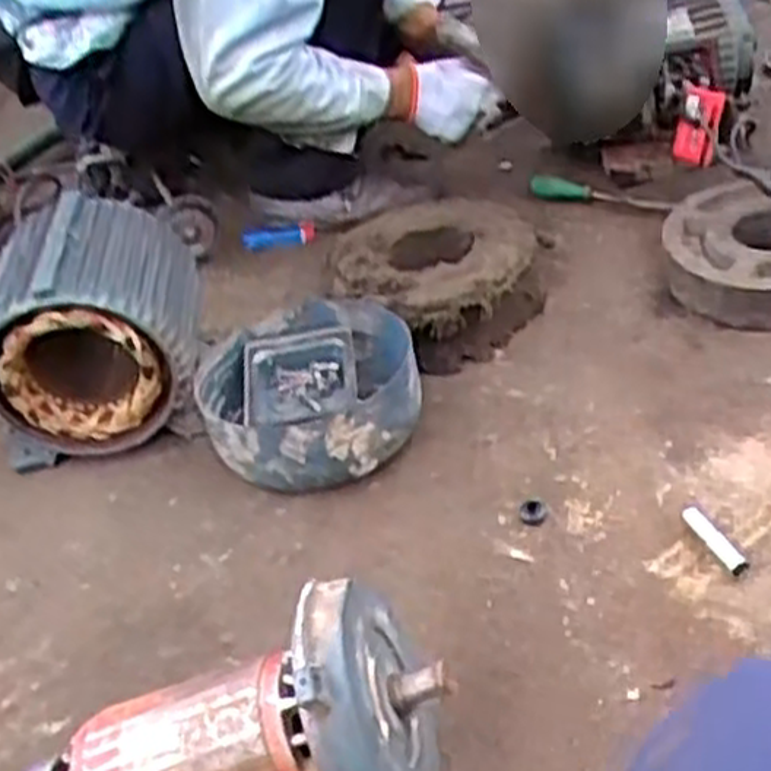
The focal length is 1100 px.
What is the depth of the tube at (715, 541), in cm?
97.7
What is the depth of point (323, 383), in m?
1.108
